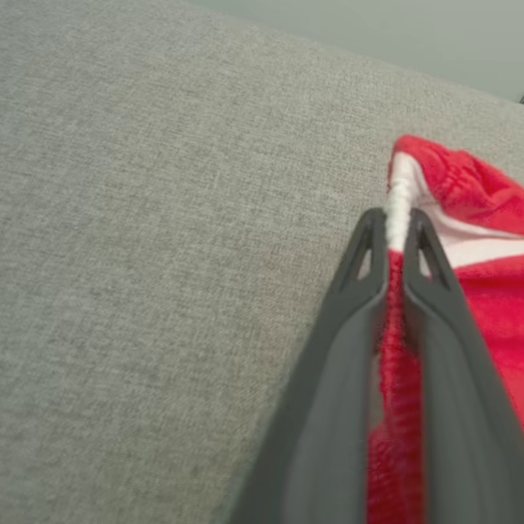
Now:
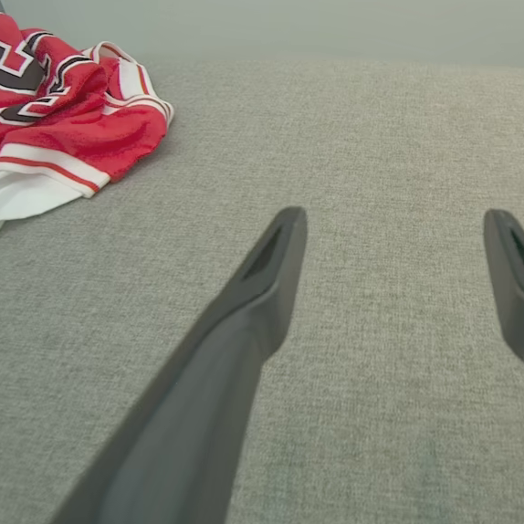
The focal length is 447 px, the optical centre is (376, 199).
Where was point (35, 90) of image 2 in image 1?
out of view
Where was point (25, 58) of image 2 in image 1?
out of view
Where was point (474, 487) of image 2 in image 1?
out of view
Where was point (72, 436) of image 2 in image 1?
out of view
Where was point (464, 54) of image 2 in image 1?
[412, 20]
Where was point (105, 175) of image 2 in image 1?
out of view
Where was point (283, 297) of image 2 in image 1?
moved
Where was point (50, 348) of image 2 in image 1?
out of view
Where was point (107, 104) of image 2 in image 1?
out of view
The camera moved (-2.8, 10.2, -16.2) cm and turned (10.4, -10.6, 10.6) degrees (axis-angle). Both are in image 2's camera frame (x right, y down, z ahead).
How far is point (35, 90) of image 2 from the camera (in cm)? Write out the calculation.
Match in image 1: out of view, so can't triangulate
Depth ≈ 27.3 cm
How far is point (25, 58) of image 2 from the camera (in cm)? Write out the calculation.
Match in image 1: out of view, so can't triangulate
Depth ≈ 27.4 cm
